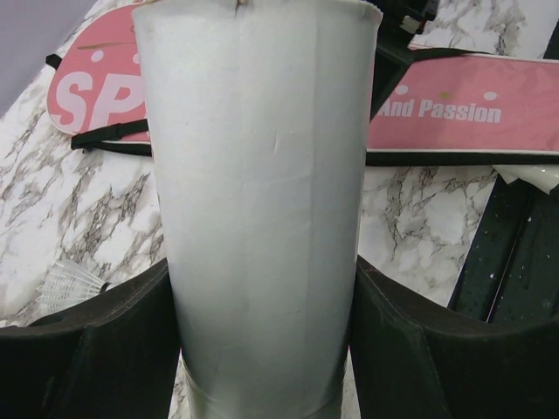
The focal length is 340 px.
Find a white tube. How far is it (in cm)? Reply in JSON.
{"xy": [257, 85], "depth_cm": 7.0}
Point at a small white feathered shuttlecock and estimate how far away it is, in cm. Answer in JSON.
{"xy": [68, 285], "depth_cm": 40.8}
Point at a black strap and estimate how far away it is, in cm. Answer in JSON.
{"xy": [53, 60], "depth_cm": 52.6}
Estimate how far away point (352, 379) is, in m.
0.309
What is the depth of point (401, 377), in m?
0.074
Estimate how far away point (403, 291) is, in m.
0.097
